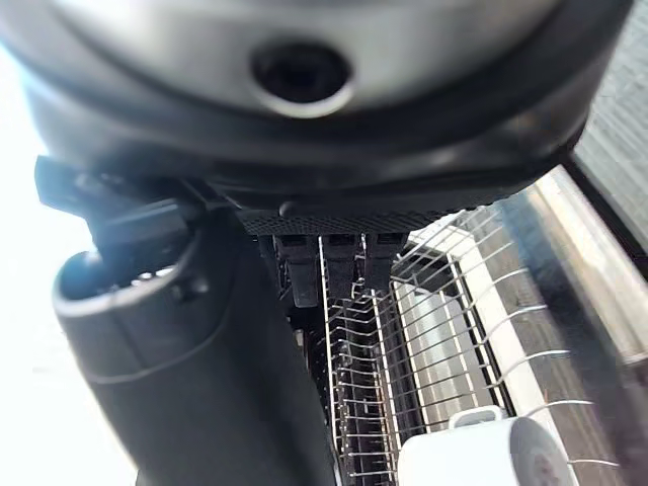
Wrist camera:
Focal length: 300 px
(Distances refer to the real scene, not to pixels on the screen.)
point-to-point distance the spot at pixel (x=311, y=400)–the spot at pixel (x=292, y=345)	1.6 cm
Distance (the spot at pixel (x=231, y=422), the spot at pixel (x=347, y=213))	5.2 cm
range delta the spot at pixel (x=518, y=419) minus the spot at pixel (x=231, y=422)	15.9 cm
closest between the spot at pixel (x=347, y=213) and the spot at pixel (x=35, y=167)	the spot at pixel (x=35, y=167)
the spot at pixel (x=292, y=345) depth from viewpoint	7.2 cm
